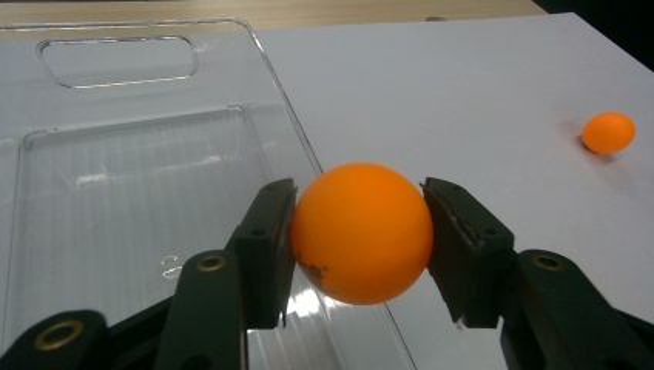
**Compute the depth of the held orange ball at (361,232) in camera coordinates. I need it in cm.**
I'd estimate 7.7 cm.

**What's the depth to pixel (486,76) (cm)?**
38.0 cm or so.

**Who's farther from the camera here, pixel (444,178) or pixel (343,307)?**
Pixel (444,178) is the more distant one.

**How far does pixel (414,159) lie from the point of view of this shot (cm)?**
Roughly 28.5 cm.

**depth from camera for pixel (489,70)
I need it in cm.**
Roughly 38.9 cm from the viewpoint.

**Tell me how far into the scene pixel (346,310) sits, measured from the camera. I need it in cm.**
Roughly 20.1 cm from the viewpoint.

